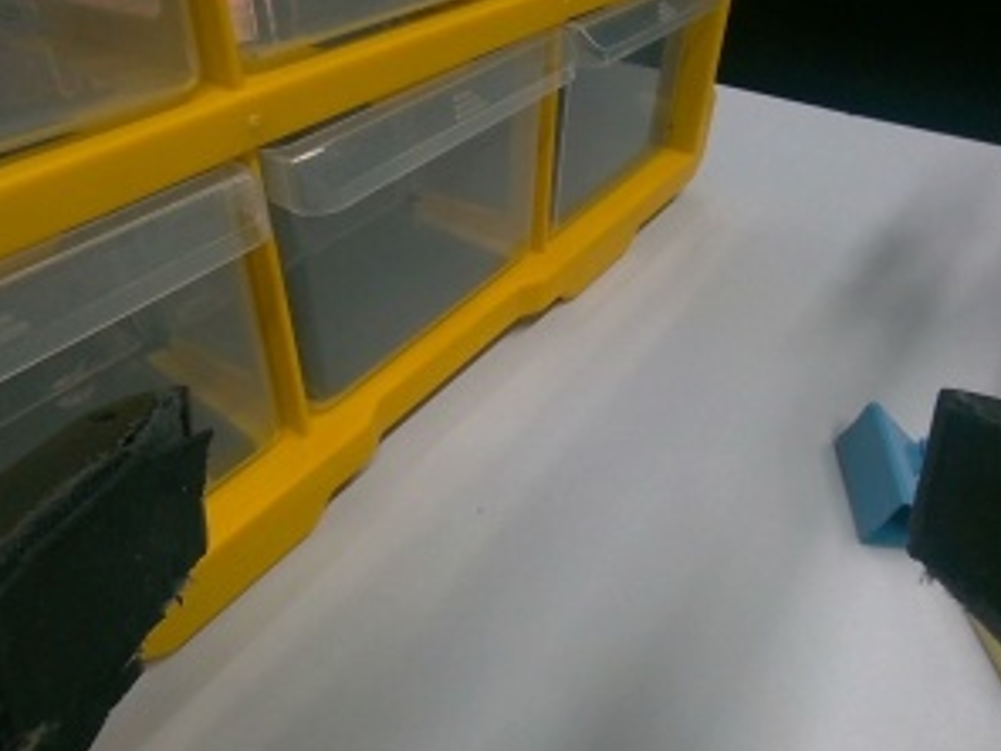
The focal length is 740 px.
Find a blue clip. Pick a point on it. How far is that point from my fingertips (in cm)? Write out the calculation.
Where the fingertips would meet: at (552, 414), depth ≈ 11.4 cm
Blue clip: at (880, 458), depth ≈ 21.5 cm
Forward = object depth - fingertip depth = 21.5 - 11.4 = 10.1 cm
Right of the fingertips ≈ 10.5 cm
Down from the fingertips ≈ 2.0 cm
Distance = sqrt(forward^2 + right^2 + down^2) = sqrt(10.1^2 + 10.5^2 + 2.0^2) = 14.7 cm
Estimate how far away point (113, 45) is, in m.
0.125
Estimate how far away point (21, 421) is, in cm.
13.7
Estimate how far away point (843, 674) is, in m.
0.181
